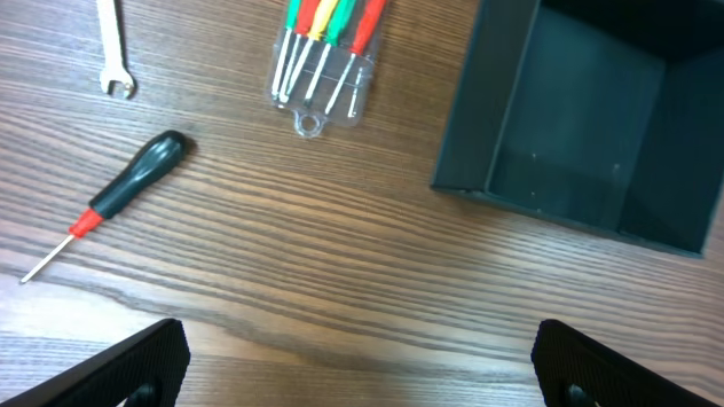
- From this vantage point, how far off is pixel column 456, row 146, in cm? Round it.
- I'd estimate 28 centimeters.
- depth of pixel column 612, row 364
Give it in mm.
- The depth is 68 millimeters.
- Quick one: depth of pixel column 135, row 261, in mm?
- Depth: 269 millimeters.
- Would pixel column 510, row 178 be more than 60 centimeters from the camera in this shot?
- no
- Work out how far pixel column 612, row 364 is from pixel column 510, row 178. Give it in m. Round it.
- The distance is about 0.27 meters.
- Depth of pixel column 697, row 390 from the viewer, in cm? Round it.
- Maybe 40 centimeters.
